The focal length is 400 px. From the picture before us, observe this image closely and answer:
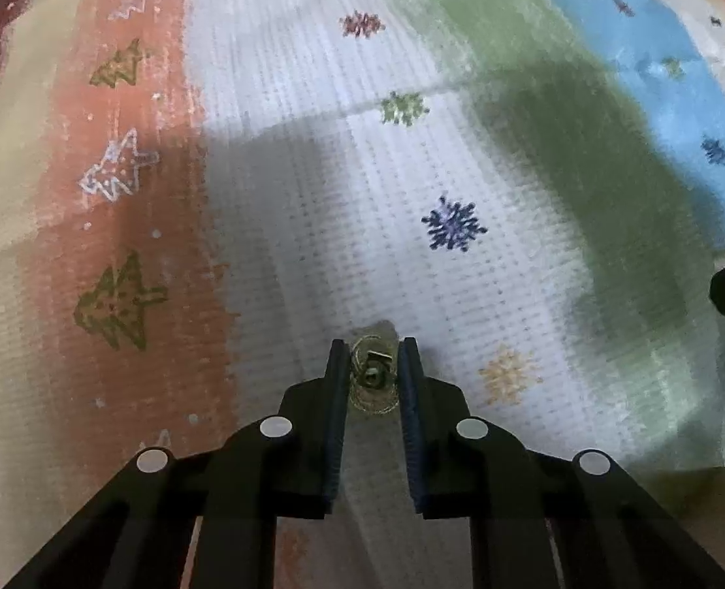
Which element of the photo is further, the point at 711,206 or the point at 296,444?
the point at 711,206

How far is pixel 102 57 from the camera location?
0.549 ft

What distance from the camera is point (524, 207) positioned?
14.8 cm

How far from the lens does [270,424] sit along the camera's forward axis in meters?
0.082

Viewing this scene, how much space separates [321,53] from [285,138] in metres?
0.052

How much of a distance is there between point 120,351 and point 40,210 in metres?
0.090

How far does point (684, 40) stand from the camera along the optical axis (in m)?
0.176

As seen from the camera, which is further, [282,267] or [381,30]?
[381,30]

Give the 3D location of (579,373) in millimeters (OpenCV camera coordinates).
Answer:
(81, 31, 134)

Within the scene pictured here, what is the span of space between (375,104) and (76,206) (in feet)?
0.473

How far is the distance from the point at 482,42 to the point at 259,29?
0.381 ft

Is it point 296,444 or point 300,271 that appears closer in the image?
point 296,444

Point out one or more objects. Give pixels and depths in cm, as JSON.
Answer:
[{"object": "small jewelry packet", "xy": [372, 377], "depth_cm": 13.3}, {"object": "yellow snowflake motif", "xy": [508, 375], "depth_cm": 13.4}]

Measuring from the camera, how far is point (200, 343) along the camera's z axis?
134 millimetres

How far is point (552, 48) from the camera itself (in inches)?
6.68

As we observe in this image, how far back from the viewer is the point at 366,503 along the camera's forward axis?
0.122 meters

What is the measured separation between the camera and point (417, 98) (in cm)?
15.9

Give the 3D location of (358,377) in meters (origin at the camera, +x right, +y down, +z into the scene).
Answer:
(-0.001, 0.028, 0.132)
